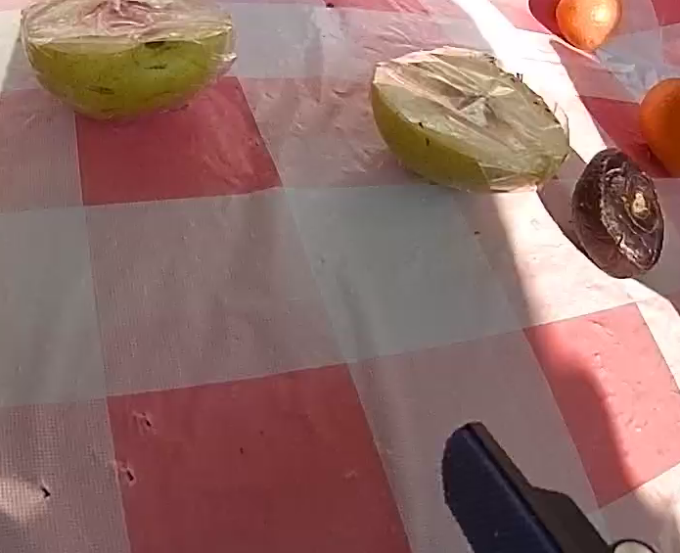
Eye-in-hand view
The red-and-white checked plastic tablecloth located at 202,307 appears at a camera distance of 0.14 meters.
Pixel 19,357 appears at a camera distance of 0.12 meters.
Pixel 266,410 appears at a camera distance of 0.13 meters.
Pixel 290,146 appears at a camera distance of 0.19 meters.
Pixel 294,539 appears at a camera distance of 0.12 meters.
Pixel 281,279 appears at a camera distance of 0.15 meters.
